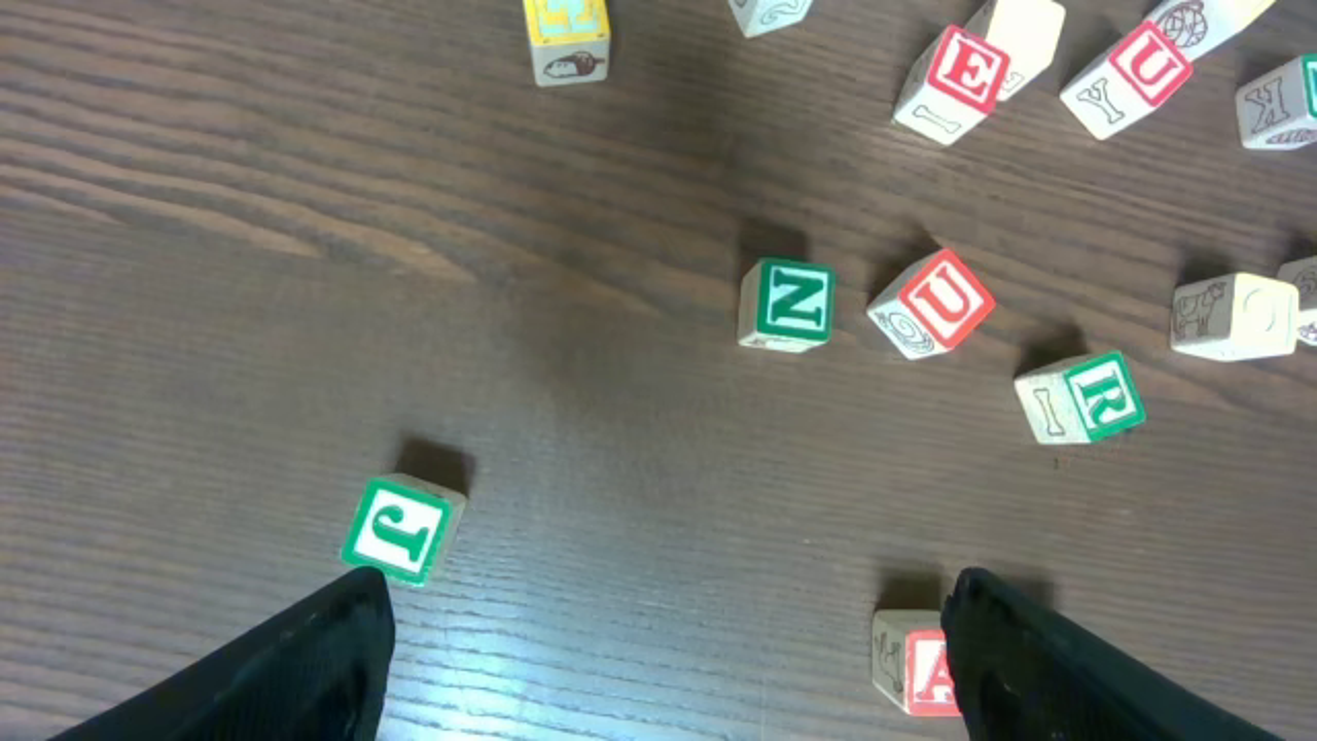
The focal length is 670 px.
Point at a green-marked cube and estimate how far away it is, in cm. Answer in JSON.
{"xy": [789, 289], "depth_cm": 25.0}
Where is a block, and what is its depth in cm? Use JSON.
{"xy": [935, 301], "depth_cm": 25.7}
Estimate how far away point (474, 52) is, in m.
0.276
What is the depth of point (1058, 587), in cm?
28.3
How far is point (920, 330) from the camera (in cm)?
25.8
